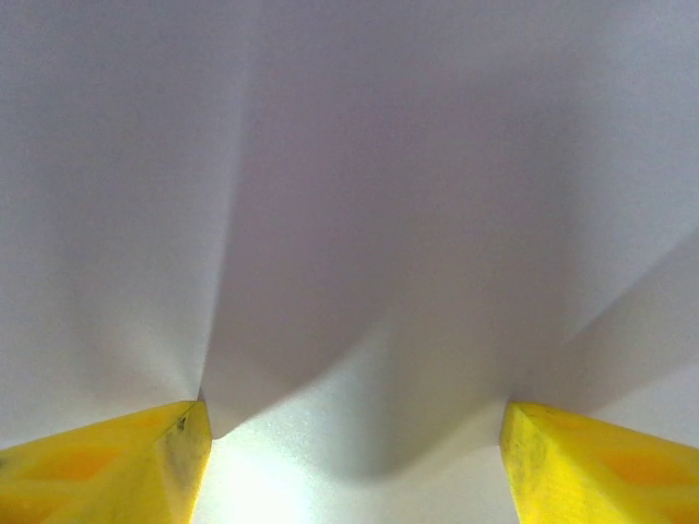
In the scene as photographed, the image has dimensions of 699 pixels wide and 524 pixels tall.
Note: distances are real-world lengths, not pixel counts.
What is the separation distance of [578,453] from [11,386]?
11.0 centimetres

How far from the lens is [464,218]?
0.074 m

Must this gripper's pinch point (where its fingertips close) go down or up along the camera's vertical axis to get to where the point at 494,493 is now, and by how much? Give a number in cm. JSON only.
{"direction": "down", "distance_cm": 2.5}

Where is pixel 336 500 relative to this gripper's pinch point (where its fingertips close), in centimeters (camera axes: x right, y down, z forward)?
(-0.4, 2.7, 0.6)

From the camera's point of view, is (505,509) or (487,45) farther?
(505,509)

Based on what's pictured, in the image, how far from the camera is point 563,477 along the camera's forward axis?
69mm

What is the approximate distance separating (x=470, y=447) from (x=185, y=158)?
0.270 ft

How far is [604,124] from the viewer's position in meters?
0.067

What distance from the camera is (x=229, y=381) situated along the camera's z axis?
0.289 feet

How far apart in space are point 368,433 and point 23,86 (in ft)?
0.292

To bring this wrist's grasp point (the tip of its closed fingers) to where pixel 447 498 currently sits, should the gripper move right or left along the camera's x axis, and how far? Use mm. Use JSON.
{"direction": "right", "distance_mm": 22}

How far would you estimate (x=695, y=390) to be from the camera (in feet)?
0.286

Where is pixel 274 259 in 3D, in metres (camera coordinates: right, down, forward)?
(-0.013, 0.000, 0.077)

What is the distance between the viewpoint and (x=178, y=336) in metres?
0.084

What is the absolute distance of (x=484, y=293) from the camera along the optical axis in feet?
0.259

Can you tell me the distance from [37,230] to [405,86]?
2.69 inches

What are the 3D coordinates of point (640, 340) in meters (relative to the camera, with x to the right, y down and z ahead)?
(0.057, 0.015, 0.083)

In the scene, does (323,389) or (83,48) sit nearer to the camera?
(83,48)

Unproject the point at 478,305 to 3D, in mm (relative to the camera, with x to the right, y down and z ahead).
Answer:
(24, 8, 80)

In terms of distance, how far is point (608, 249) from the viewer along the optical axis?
75 millimetres

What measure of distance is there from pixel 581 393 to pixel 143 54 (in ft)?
0.332

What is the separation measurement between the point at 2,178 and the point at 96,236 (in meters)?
0.017

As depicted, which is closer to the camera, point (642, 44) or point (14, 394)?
point (642, 44)

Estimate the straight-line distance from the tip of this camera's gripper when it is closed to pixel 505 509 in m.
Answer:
0.047

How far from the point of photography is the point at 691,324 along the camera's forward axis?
8.1cm
